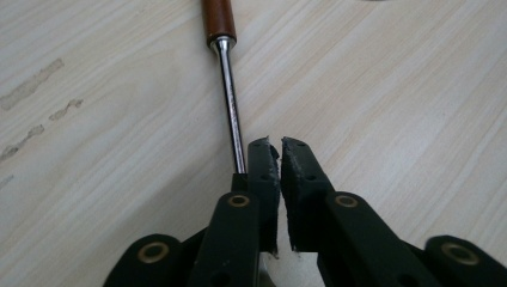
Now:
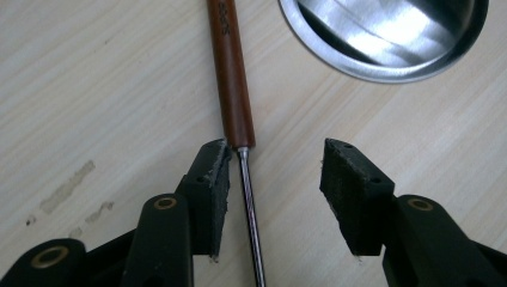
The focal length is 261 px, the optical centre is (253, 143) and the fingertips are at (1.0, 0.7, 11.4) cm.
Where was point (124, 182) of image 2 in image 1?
[96, 80]
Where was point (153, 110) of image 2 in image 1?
[131, 13]
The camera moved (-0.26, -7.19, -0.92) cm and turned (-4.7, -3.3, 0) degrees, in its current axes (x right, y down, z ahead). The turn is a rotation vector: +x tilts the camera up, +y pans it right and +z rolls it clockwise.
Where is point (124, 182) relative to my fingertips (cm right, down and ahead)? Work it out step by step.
Same point in image 1: (96, 80)
Lens distortion: small
Without the rotation = (96, 80) rotated by (4.7, 3.3, 0) degrees = (112, 59)
Parallax in y = 59 - 182 = -123 px
Pixels from centre = 59 - 143 = -84 px
Depth = (focal length * move down - pixels from centre * move ahead) / parallax = (261 * (-7.19) - (-84) * (-0.92)) / (-123) = (-1876.59 - 77.28) / (-123) = -1953.87 / (-123) = 15.9 cm
Right of the camera = (x - centre x) * depth / focal length = (124 - 253) * 15.9 / 261 = -7.9 cm
Down from the camera = (y - centre y) * depth / focal length = (182 - 143) * 15.9 / 261 = 2.4 cm
From the fingertips = (right, down, depth) - fingertips = (-7.9, 2.4, 15.9) - (1.0, 0.7, 11.4) = (-8.9, 1.7, 4.5) cm
If I closed now, would that point be between the fingertips? no
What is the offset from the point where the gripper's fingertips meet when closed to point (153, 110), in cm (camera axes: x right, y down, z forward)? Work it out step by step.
Same point in image 1: (131, 13)
Lens distortion: small
Without the rotation = (131, 13) rotated by (4.7, 3.3, 0) degrees = (144, -11)
Parallax in y = -11 - 110 = -121 px
Pixels from centre = -11 - 143 = -154 px
Depth = (focal length * move down - pixels from centre * move ahead) / parallax = (261 * (-7.19) - (-154) * (-0.92)) / (-121) = (-1876.59 - 141.68) / (-121) = -2018.27 / (-121) = 16.7 cm
Right of the camera = (x - centre x) * depth / focal length = (153 - 253) * 16.7 / 261 = -6.4 cm
Down from the camera = (y - centre y) * depth / focal length = (110 - 143) * 16.7 / 261 = -2.1 cm
From the fingertips = (right, down, depth) - fingertips = (-6.4, -2.1, 16.7) - (1.0, 0.7, 11.4) = (-7.4, -2.8, 5.3) cm
If I closed now, would that point be between the fingertips? no
